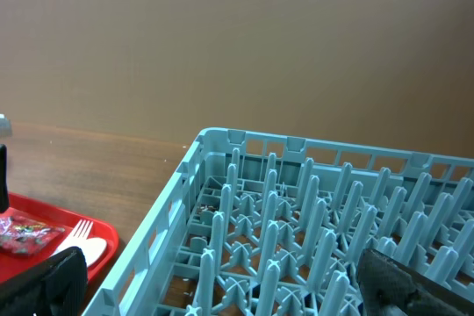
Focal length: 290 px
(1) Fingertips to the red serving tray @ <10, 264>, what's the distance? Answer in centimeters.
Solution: ~32.8 cm
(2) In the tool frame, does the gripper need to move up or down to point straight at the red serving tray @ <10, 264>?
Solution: down
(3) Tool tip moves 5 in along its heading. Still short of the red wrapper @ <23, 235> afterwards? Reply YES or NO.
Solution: YES
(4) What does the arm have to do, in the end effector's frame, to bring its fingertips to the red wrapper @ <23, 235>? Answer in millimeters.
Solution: left by 243 mm, down by 158 mm, forward by 199 mm
